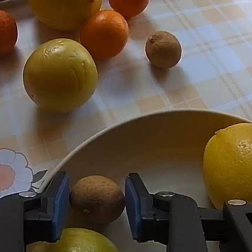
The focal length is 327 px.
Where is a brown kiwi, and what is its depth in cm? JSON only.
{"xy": [96, 198], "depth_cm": 15.6}
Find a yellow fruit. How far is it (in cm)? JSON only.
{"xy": [59, 75], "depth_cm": 19.2}
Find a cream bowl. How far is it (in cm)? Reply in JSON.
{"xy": [157, 133], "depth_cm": 19.2}
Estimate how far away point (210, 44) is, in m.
0.269
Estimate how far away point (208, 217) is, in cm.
9.3
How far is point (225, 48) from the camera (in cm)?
26.6
